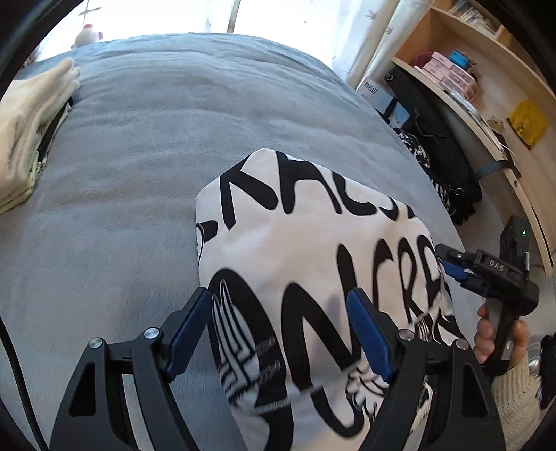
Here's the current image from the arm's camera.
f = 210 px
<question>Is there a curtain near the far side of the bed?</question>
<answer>Yes, there is.</answer>
<question>Quick one: how much further out is the point at (119, 100) than the point at (243, 380)? Round it.</question>
<answer>~0.12m</answer>
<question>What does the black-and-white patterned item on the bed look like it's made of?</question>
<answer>Soft fabric</answer>
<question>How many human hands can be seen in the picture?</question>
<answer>There is one human hand in view.</answer>
<question>Please estimate how far the point at (243, 380) lies from the grey-blue bed @ (156, 166). Round it.</question>
<answer>~0.21m</answer>
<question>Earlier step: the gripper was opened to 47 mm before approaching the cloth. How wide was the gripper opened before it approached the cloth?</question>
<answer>47 mm</answer>
<question>please estimate depth for the grey-blue bed @ (156, 166)
Round it.</question>
<answer>~0.19m</answer>
